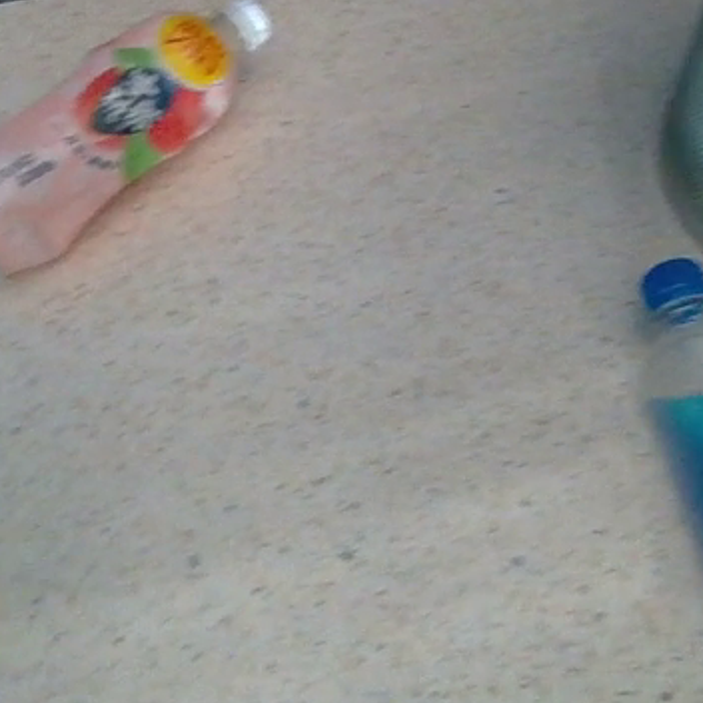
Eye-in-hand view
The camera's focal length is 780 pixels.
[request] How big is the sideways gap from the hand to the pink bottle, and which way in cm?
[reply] 14.1 centimeters left
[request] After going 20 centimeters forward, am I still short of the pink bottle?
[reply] yes
